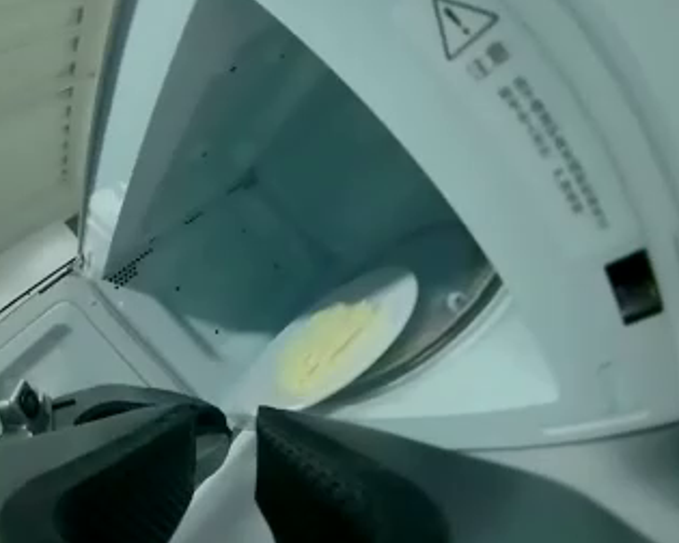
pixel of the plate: (345, 339)
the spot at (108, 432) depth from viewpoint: 6.7 centimeters.
